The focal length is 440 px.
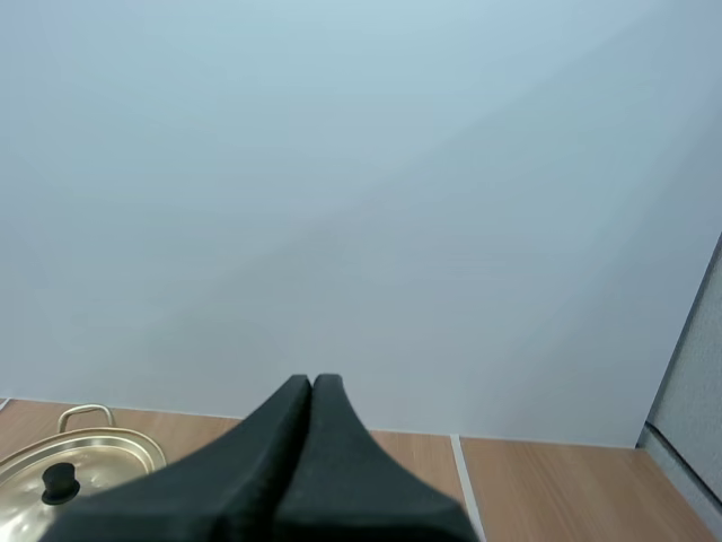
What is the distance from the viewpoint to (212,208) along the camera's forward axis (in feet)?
1.627

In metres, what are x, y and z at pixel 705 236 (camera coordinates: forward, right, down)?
(0.501, 0.396, -0.045)

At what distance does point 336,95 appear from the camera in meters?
0.449

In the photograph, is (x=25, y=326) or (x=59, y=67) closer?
(x=59, y=67)

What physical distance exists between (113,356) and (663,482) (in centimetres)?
73.6

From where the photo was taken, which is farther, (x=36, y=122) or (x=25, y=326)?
(x=25, y=326)

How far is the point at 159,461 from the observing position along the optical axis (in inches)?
17.02

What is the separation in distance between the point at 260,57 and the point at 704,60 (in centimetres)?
44.5

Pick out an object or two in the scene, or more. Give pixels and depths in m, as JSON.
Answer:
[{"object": "pot", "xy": [68, 486], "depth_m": 0.380}]

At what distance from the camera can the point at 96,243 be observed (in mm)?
514

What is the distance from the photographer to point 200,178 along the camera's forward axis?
48.4 cm

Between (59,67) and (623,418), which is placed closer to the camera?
(59,67)

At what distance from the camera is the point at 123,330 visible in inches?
21.98

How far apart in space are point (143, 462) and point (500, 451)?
17.18 inches

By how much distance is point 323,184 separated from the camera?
0.484 m

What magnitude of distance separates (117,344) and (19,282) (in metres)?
0.136

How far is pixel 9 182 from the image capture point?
0.488m

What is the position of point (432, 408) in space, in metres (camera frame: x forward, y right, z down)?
(0.595, 0.094, 0.181)
